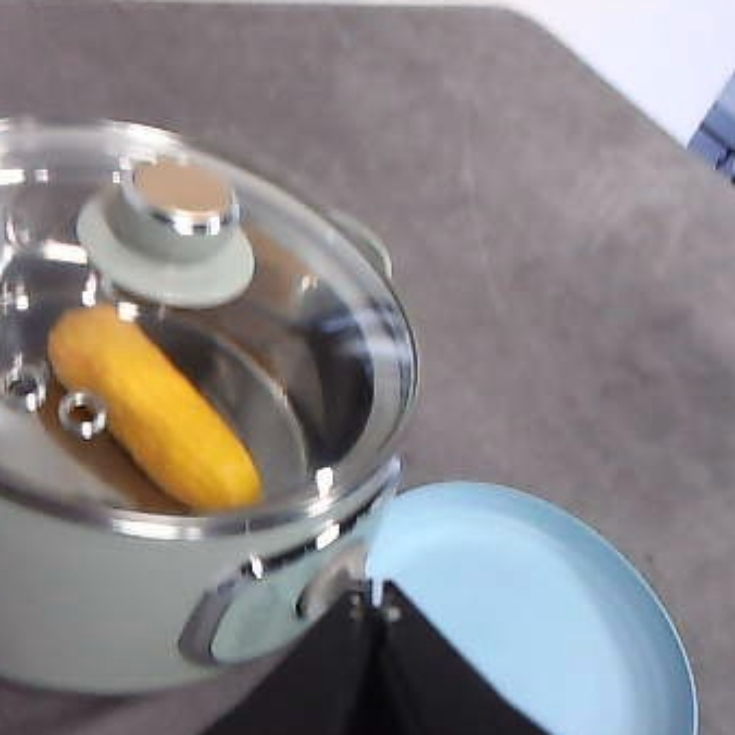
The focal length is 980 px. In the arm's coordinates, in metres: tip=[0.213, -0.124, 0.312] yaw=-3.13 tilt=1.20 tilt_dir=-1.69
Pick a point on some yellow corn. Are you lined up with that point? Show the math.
Yellow corn: pixel (153, 405)
Going straight down, the gripper lands: below the picture
Error right in the picture ≈ -0.033 m
Error up in the picture ≈ 0.253 m
Picture right, in the arm's axes = (cos(yaw), sin(yaw)) = (cos(-3.13), sin(-3.13)) = (-1.000, -0.012)
Picture up, in the arm's axes = (-sin(yaw), cos(yaw)) = (0.012, -1.000)
Move = error right · picture right + error up · picture up = -0.033 · (-1.000, -0.012) + 0.253 · (0.012, -1.000) = (0.036, -0.253) m
New position = tip + move = (0.213, -0.124) + (0.036, -0.253) = (0.249, -0.377) m
Length of the move = √(0.036² + (-0.253)²) = 0.256 m
Lined up (within 0.02 m)? 0.256 ≥ 0.02, so no
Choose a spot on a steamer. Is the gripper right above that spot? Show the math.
Steamer: pixel (51, 566)
Going straight down, the gripper lands: below the picture
Error right in the picture ≈ -0.054 m
Error up in the picture ≈ 0.138 m
Picture right, in the arm's axes = (cos(yaw), sin(yaw)) = (cos(-3.13), sin(-3.13)) = (-1.000, -0.012)
Picture up, in the arm's axes = (-sin(yaw), cos(yaw)) = (0.012, -1.000)
Move = error right · picture right + error up · picture up = -0.054 · (-1.000, -0.012) + 0.138 · (0.012, -1.000) = (0.056, -0.137) m
New position = tip + move = (0.213, -0.124) + (0.056, -0.137) = (0.269, -0.261) m
Length of the move = √(0.056² + (-0.137)²) = 0.148 m
Lined up (within 0.02 m)? 0.148 ≥ 0.02, so no
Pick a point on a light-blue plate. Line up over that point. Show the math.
Light-blue plate: pixel (555, 631)
Going straight down, the gripper lands: below the picture
Error right in the picture ≈ 0.201 m
Error up in the picture ≈ 0.231 m
Picture right, in the arm's axes = (cos(yaw), sin(yaw)) = (cos(-3.13), sin(-3.13)) = (-1.000, -0.012)
Picture up, in the arm's axes = (-sin(yaw), cos(yaw)) = (0.012, -1.000)
Move = error right · picture right + error up · picture up = 0.201 · (-1.000, -0.012) + 0.231 · (0.012, -1.000) = (-0.198, -0.233) m
New position = tip + move = (0.213, -0.124) + (-0.198, -0.233) = (0.015, -0.357) m
Length of the move = √((-0.198)² + (-0.233)²) = 0.306 m
Lined up before moving (within 0.02 m)? 0.306 ≥ 0.02, so no
